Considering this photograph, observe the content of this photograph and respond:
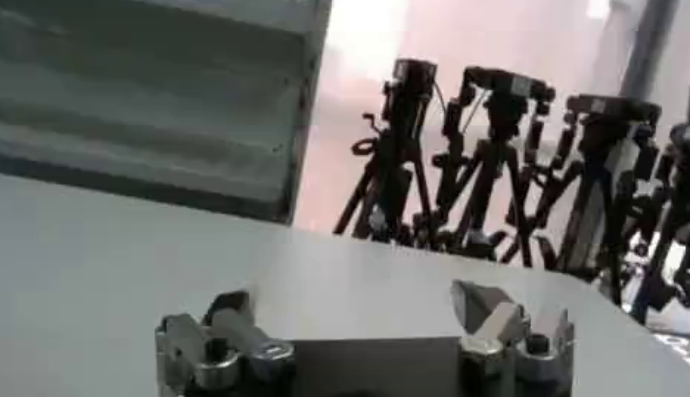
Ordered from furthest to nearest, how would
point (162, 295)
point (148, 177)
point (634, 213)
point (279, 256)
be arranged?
point (634, 213), point (148, 177), point (279, 256), point (162, 295)

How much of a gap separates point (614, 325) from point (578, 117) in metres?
1.00

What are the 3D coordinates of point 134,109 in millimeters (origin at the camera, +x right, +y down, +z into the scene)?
(-583, -245, 1353)

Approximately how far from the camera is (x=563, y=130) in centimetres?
140.2

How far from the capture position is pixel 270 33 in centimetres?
132.5

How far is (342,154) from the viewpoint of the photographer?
149.2 cm

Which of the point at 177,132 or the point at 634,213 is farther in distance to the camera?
the point at 177,132

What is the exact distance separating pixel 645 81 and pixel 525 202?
66.1cm

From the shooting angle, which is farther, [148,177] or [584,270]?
[584,270]

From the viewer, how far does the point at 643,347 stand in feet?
1.57

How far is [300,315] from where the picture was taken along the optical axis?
0.40 meters

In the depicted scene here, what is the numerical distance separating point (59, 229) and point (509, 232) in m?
1.23

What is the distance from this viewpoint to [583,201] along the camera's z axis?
128.6cm

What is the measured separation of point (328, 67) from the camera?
1.45 meters

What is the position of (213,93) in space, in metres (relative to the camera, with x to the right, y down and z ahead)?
(-0.366, -0.290, 1.353)

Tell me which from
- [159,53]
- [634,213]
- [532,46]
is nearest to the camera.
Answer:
[634,213]

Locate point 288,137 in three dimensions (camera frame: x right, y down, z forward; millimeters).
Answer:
(-161, -172, 1391)

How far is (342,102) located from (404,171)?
0.45m

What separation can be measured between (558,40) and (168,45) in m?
1.24

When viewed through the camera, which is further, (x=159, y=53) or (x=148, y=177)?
(x=159, y=53)

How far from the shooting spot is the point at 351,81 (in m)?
1.47

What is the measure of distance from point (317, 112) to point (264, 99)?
172 millimetres

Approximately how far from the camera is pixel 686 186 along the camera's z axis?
4.168 ft
